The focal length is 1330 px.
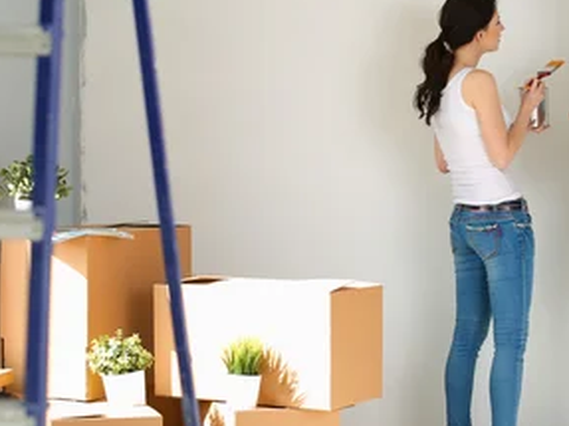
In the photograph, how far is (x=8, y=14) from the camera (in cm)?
392

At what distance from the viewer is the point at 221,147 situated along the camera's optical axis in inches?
178

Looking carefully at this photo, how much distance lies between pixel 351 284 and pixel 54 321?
80cm

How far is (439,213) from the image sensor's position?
4449mm

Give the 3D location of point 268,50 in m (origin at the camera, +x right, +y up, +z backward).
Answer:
(-0.05, 0.55, -4.49)

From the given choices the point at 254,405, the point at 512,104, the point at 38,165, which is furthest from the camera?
the point at 512,104

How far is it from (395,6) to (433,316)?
105 cm

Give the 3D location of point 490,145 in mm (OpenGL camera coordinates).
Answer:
(616, 201, -3939)

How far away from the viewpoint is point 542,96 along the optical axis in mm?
3984

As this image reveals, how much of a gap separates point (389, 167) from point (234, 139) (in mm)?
532

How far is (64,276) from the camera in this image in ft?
11.7

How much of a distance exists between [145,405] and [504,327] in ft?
3.68

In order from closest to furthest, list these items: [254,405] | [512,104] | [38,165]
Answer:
[38,165], [254,405], [512,104]

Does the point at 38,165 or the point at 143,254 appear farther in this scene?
the point at 143,254

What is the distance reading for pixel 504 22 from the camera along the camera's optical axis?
440 centimetres

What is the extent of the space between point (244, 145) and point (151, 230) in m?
0.81

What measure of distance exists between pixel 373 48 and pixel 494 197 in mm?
778

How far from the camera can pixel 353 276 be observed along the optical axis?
4.48 m

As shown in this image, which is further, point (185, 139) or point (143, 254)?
point (185, 139)

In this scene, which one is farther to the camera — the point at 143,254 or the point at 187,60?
the point at 187,60

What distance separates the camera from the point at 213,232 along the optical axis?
14.8 ft

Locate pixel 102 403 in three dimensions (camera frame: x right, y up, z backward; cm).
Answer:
(-48, -50, -353)

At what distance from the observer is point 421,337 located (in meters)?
4.45
